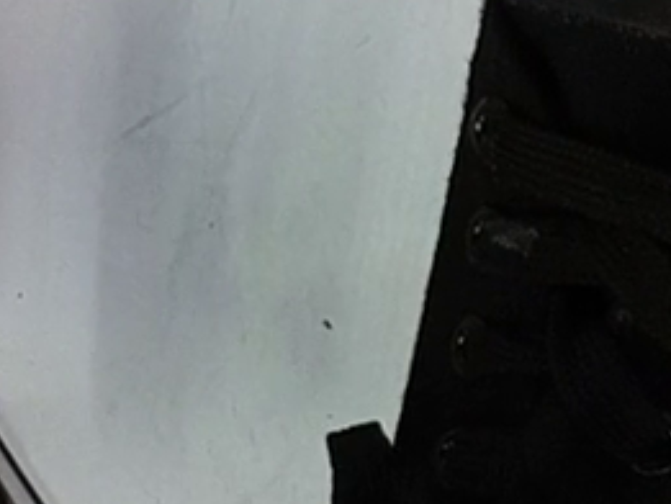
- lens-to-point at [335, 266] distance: 22.5cm
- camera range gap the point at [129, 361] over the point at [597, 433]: 21.4cm
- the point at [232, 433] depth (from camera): 27.1cm
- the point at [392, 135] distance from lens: 20.6cm
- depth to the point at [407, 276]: 20.4cm
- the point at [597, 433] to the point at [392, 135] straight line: 11.1cm
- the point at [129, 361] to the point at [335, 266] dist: 12.9cm
